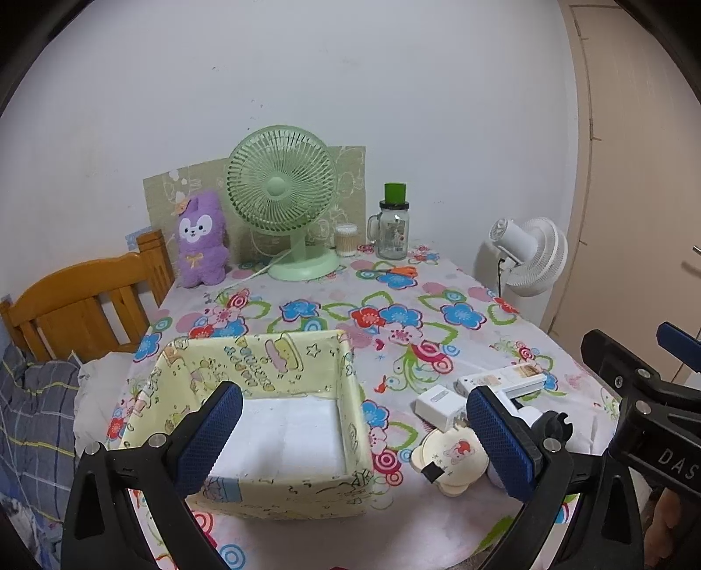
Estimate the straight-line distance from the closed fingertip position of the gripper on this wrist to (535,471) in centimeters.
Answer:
9.4

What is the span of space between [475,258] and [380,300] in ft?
2.02

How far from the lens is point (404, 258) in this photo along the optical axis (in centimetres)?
66.7

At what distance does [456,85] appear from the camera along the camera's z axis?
572 millimetres

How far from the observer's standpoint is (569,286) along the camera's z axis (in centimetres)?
103.0

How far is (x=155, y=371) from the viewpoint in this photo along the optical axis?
208 mm

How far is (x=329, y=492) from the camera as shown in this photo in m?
0.14

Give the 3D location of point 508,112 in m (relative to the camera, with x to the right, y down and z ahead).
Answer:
(0.553, -0.689, 0.649)

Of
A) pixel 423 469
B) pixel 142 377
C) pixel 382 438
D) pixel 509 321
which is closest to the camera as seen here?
pixel 423 469

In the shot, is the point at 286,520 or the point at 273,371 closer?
the point at 286,520

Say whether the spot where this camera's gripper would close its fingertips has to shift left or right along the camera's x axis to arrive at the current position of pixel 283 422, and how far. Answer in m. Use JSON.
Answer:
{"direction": "left", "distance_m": 0.076}

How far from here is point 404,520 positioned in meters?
0.18

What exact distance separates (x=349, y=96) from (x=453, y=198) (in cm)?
45.3

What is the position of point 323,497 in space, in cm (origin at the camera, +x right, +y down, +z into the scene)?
(-1.9, 12.3, 14.2)

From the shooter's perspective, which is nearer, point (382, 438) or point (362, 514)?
point (362, 514)

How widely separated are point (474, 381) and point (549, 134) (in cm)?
114.2

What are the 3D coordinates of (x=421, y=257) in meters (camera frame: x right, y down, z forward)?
(0.177, -0.129, 0.679)

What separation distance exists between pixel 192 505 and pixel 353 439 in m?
0.16

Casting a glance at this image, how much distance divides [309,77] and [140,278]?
685 millimetres

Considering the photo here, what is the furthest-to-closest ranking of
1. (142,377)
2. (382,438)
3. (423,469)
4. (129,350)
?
1. (129,350)
2. (142,377)
3. (382,438)
4. (423,469)

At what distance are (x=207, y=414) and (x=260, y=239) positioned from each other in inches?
25.95

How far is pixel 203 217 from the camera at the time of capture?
534 millimetres

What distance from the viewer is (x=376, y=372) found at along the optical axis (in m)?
0.34

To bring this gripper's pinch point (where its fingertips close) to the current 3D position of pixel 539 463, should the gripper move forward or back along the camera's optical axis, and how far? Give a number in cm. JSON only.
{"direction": "back", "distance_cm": 7.7}

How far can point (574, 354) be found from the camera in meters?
1.04

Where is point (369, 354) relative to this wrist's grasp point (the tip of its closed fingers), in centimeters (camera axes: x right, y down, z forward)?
(2.3, 3.2, 24.3)
